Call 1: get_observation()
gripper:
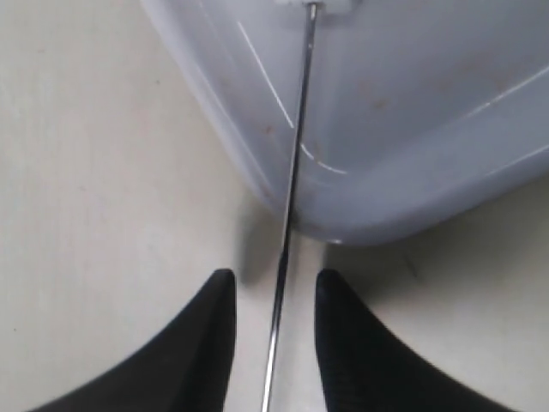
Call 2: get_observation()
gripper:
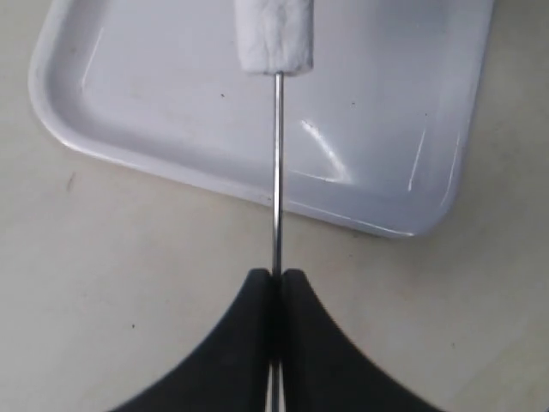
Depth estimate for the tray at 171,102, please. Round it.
19 centimetres.

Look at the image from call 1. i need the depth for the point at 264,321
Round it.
13 centimetres.

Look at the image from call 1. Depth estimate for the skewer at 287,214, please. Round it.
11 centimetres.

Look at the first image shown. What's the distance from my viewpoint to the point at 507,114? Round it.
10 centimetres.

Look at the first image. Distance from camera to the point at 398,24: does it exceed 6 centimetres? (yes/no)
Yes.

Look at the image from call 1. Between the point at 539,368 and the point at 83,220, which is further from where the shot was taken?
The point at 83,220.

